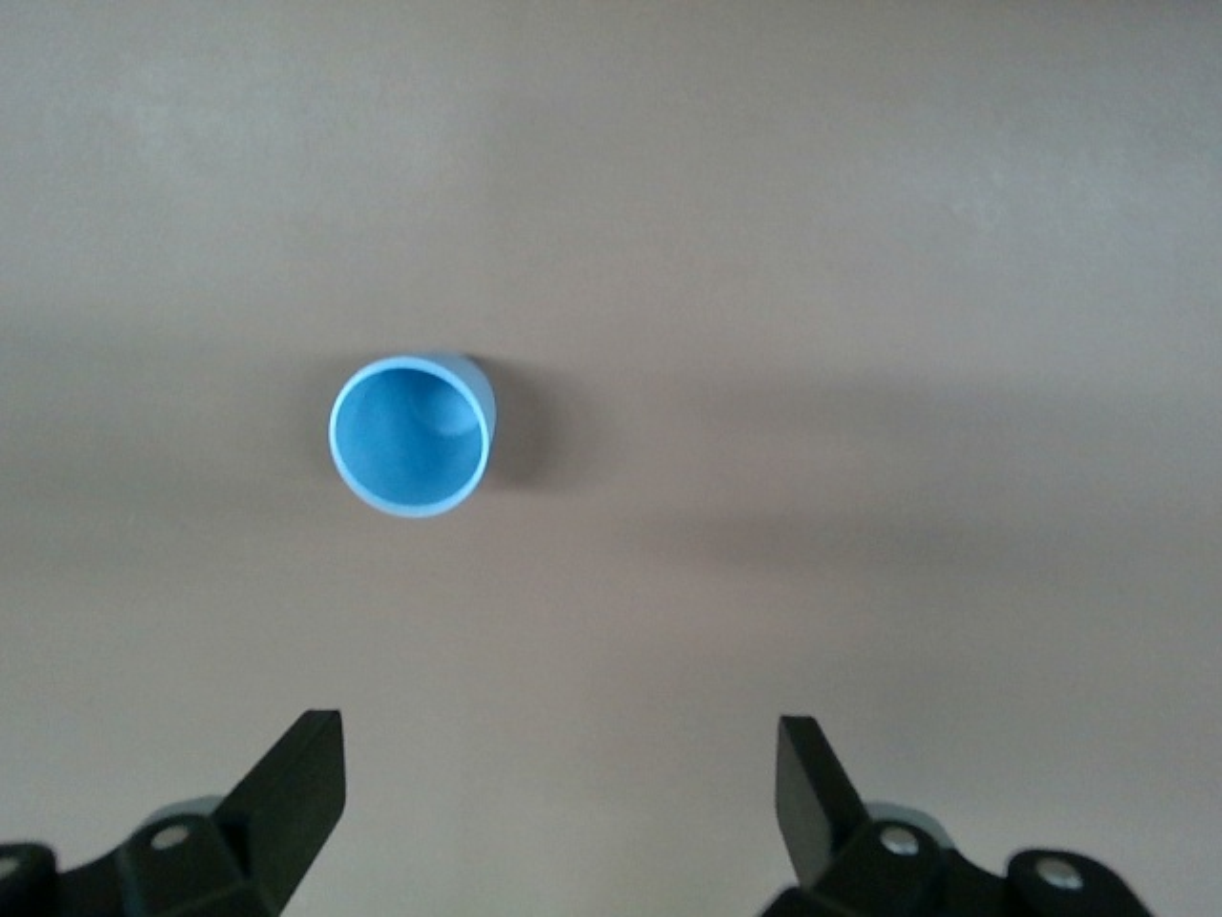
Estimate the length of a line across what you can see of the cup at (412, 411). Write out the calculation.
Real size ~ 8.1 cm
Edges: (412, 354), (412, 516)
Apparent size = 516 - 354 = 162 px
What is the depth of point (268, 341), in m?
0.451
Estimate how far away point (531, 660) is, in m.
0.515
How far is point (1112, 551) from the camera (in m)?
0.501
